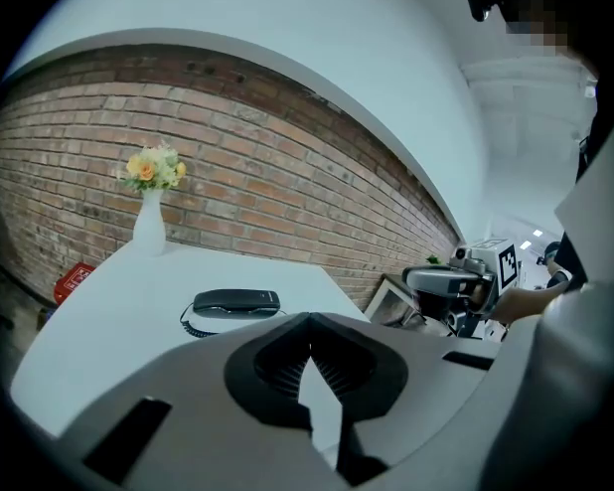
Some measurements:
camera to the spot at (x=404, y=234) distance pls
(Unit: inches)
about 38.2 inches

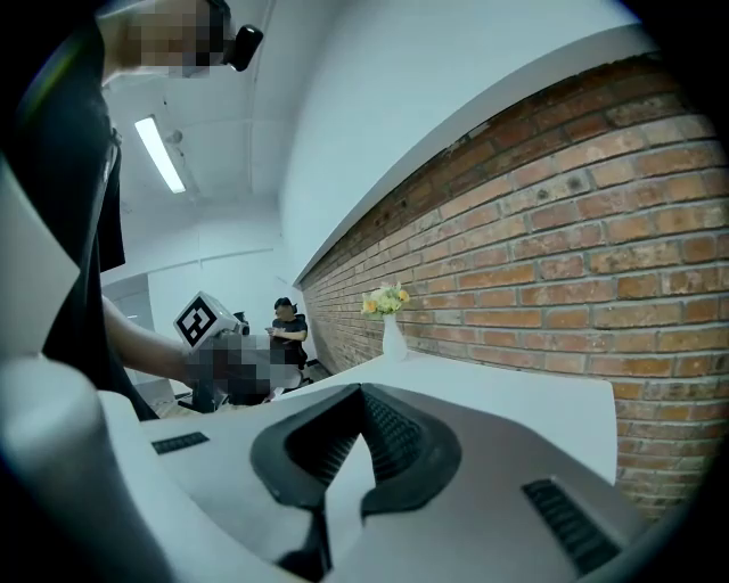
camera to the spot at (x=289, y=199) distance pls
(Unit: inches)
about 70.3 inches

